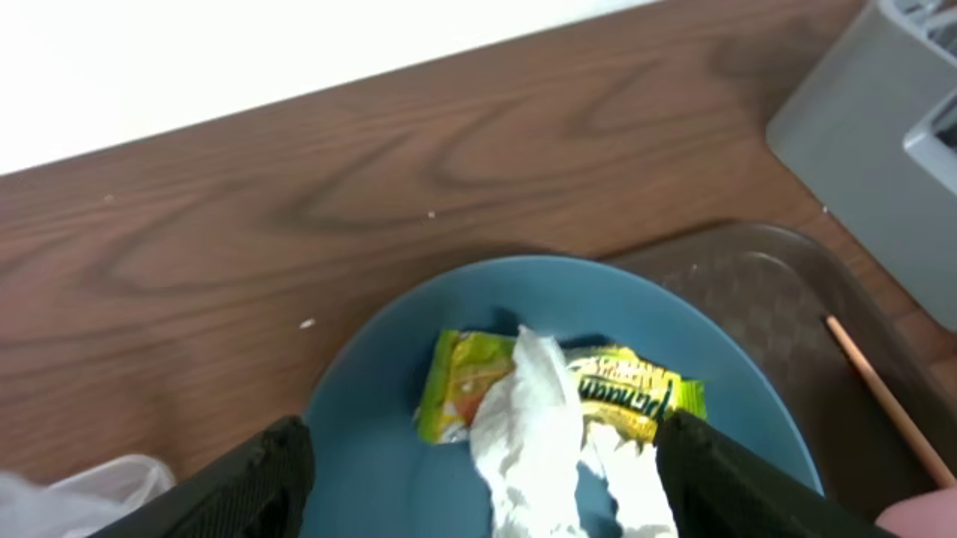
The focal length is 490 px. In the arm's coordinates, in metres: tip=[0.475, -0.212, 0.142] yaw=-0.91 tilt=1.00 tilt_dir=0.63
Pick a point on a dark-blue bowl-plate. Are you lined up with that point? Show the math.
Dark-blue bowl-plate: at (399, 487)
Spot straight below the gripper: (465, 506)
Error right in the image ≈ -0.028 m
Error up in the image ≈ 0.006 m
Image right, in the arm's axes = (cos(yaw), sin(yaw)) = (cos(-0.91), sin(-0.91)) = (0.614, -0.790)
Image up, in the arm's axes = (-sin(yaw), cos(yaw)) = (0.790, 0.614)
Move = error right · image right + error up · image up = -0.028 · (0.614, -0.790) + 0.006 · (0.790, 0.614) = (-0.012, 0.026) m
New position = tip + move = (0.475, -0.212) + (-0.012, 0.026) = (0.463, -0.186) m
Length of the move = √((-0.012)² + 0.026²) = 0.029 m
Lined up (within 0.02 m)? 0.029 ≥ 0.02, so no
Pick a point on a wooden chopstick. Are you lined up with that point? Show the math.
Wooden chopstick: at (929, 456)
Spot straight below the gripper: (465, 506)
Error right in the image ≈ 0.219 m
Error up in the image ≈ 0.022 m
Image right, in the arm's axes = (cos(yaw), sin(yaw)) = (cos(-0.91), sin(-0.91)) = (0.614, -0.790)
Image up, in the arm's axes = (-sin(yaw), cos(yaw)) = (0.790, 0.614)
Move = error right · image right + error up · image up = 0.219 · (0.614, -0.790) + 0.022 · (0.790, 0.614) = (0.152, -0.160) m
New position = tip + move = (0.475, -0.212) + (0.152, -0.160) = (0.627, -0.372) m
Length of the move = √(0.152² + (-0.160)²) = 0.221 m
Lined up (within 0.02 m)? 0.221 ≥ 0.02, so no
